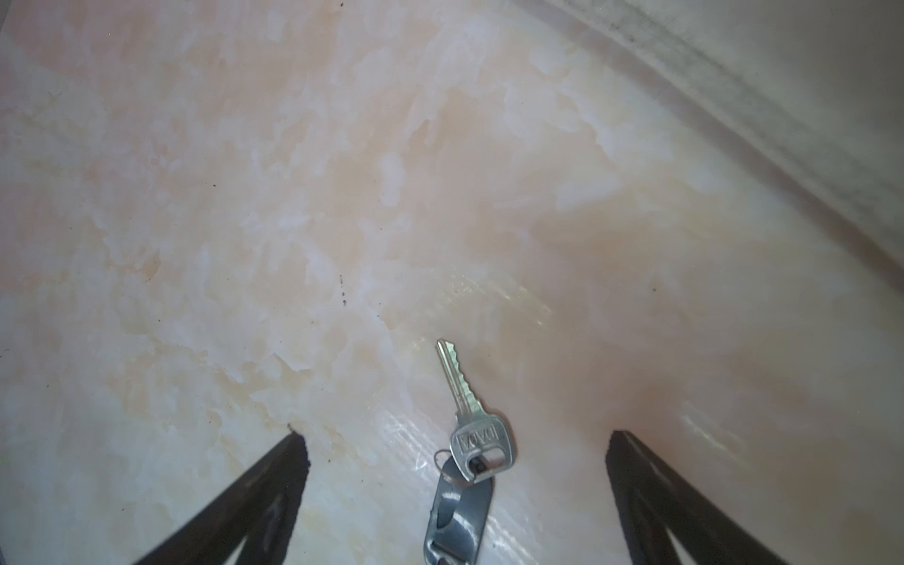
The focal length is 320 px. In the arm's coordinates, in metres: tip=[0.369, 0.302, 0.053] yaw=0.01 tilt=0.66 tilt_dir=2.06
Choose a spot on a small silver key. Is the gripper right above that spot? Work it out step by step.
Small silver key: at (481, 448)
Going straight down, the gripper lands at: (485, 410)
Offset right in the picture ≈ -0.001 m
Offset up in the picture ≈ -0.015 m
Picture right, in the arm's axes = (cos(yaw), sin(yaw)) = (cos(0.01), sin(0.01)) = (1.000, 0.010)
Picture up, in the arm's axes = (-sin(yaw), cos(yaw)) = (-0.010, 1.000)
Move = offset right × picture right + offset up × picture up = -0.001 × (1.000, 0.010) + (-0.015) × (-0.010, 1.000) = (-0.001, -0.015) m
Target = tip + move = (0.369, 0.302) + (-0.001, -0.015) = (0.368, 0.287) m
Distance to move = √((-0.001)² + (-0.015)²) = 0.015 m
Lined up (within 0.02 m)? 0.015 < 0.02, so yes
